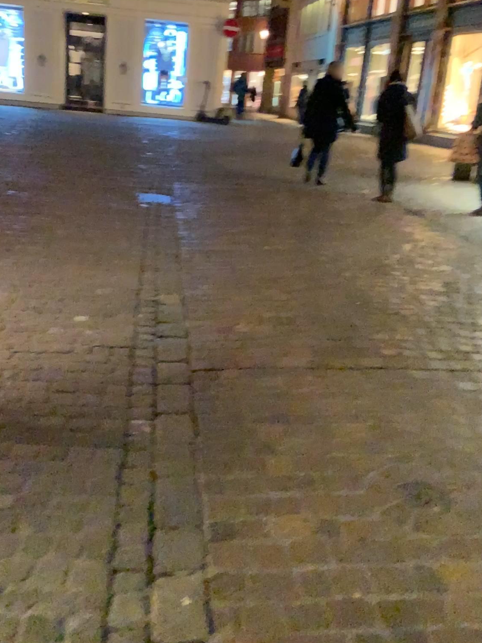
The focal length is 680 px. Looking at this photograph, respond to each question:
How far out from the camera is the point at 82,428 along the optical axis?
8.29 feet

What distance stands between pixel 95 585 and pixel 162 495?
439 mm

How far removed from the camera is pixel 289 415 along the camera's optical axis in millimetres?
2757

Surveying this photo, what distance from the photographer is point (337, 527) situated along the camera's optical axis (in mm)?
2101

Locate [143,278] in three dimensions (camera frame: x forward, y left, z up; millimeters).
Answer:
(4364, 633, 278)

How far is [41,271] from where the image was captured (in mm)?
4229

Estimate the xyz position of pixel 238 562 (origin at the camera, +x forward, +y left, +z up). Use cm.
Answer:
(192, 1, -67)

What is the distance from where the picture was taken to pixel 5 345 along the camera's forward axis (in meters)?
3.13

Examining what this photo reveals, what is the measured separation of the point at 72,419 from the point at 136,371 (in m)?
0.52

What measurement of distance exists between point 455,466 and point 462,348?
1.32 meters

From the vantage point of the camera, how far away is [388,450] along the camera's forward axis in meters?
2.56

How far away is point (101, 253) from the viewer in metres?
4.81

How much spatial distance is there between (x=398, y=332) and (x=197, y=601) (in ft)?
7.70

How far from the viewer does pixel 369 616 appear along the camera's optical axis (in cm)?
177

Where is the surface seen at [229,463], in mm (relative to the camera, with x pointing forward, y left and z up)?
(2395, 42, -496)

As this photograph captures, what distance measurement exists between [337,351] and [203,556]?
1.69 metres

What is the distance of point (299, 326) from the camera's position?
3.75 m

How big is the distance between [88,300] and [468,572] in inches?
100
